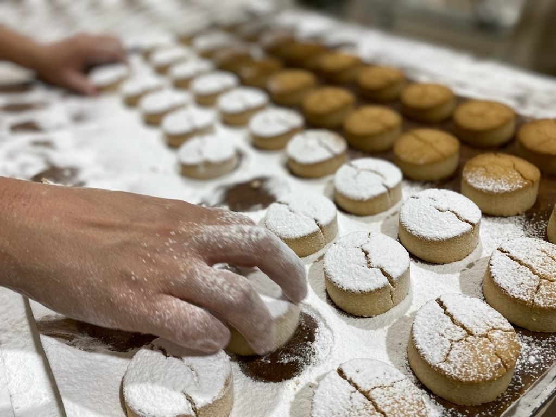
<question>How far off is the pale cookie dough at x=463, y=349 from whoever took this picture, in centimeters? Round it. Say it as you would aloud.</question>
<answer>Twenty-eight centimetres</answer>
<question>How far is the spot at x=111, y=275 from where the picture was taken, in centimeters? Round it. Say it as you would aloud.</question>
<answer>Twenty-eight centimetres</answer>
<question>camera to the spot at x=394, y=294 distance pls
I need it in centimeters. Round it. Say it as you would aloud.</question>
<answer>Thirty-two centimetres</answer>
<question>Judging from the image, how far is the pale cookie dough at x=463, y=349 from the spot at x=394, y=294, in centimeters? Round it. Say it as you would aloud.</question>
<answer>Five centimetres</answer>
<question>How far away from the viewer does the spot at x=119, y=294 sit, in centimeters? Round it. Say it as you would aloud.</question>
<answer>Twenty-eight centimetres</answer>
<question>Let me check the distance from the spot at x=529, y=339 to the spot at x=111, y=275. I need it in centimeters. Round it. Say it as you would aloud.</question>
<answer>Twenty centimetres</answer>
